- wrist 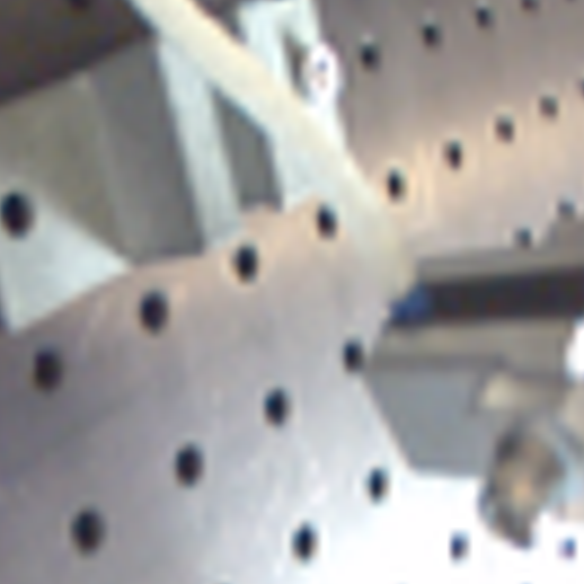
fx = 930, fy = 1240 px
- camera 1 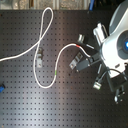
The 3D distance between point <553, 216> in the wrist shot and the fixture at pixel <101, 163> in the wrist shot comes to 148 millimetres.
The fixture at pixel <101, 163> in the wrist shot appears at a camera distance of 166 millimetres.
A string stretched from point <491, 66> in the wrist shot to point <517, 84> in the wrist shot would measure 13 millimetres.
